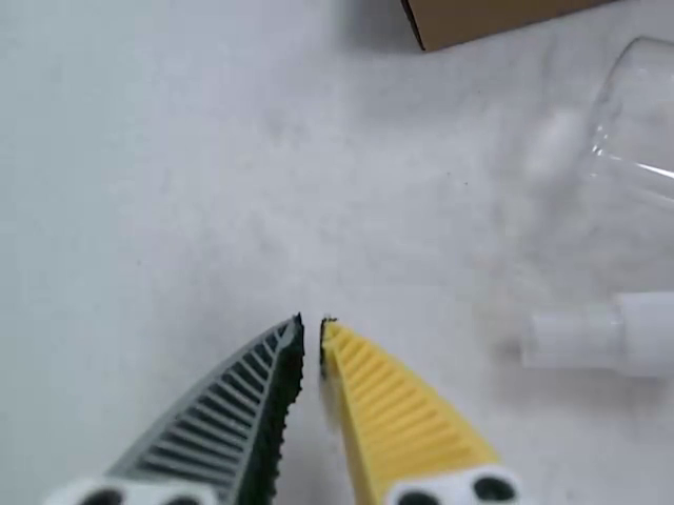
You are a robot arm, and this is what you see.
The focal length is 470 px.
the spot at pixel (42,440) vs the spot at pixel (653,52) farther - the spot at pixel (42,440)
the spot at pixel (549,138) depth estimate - 6.9 inches
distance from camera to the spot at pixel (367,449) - 3.4 inches
